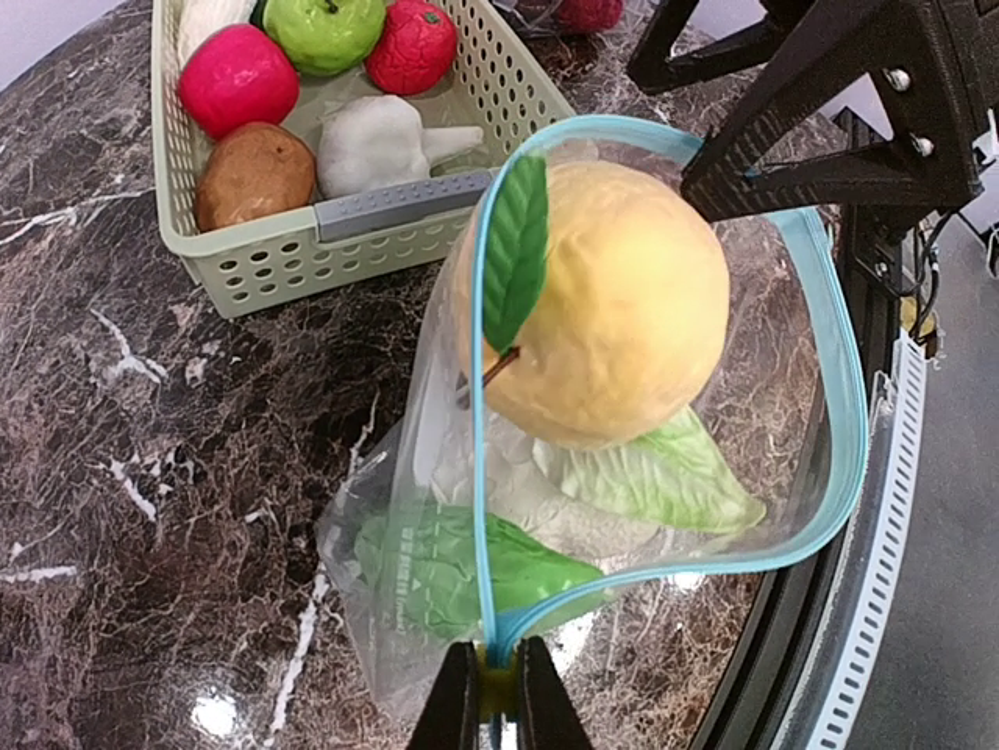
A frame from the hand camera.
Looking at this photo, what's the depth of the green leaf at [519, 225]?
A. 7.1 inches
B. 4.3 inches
B.
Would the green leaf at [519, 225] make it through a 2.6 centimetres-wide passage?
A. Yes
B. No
A.
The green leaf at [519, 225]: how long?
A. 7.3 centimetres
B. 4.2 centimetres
B.
